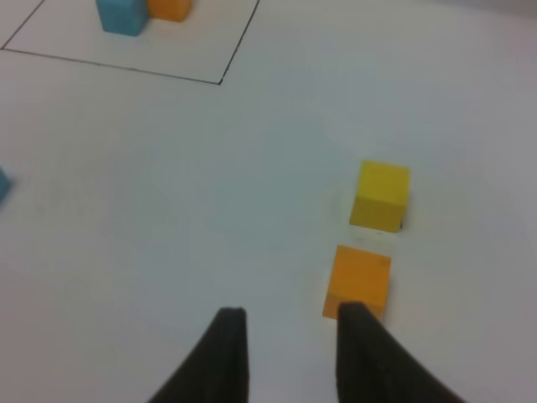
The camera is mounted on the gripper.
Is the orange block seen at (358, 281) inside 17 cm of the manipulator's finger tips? no
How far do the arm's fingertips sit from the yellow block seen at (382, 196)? 30.0 cm
